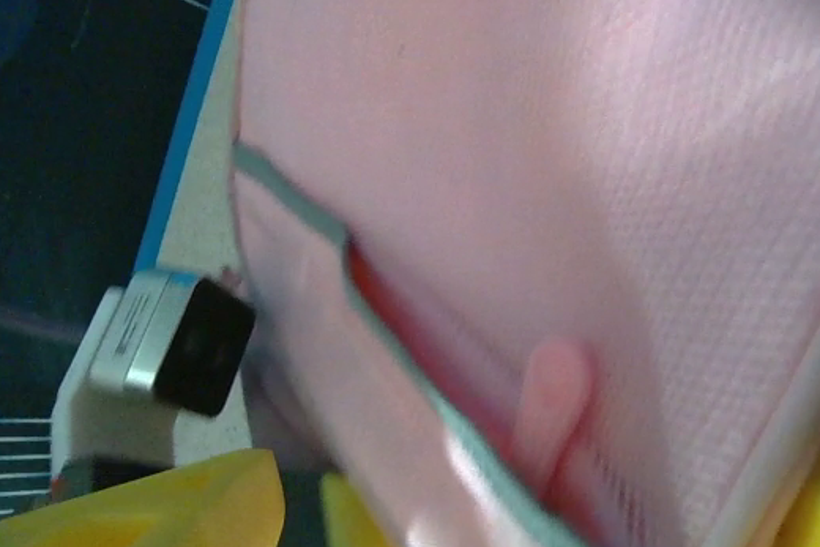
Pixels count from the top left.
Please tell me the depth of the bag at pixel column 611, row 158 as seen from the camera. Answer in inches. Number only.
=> 3.9
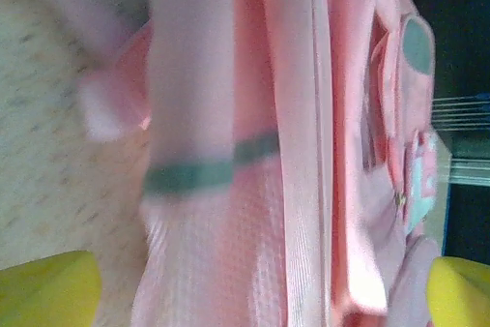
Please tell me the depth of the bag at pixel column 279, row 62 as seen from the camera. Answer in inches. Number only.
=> 4.8
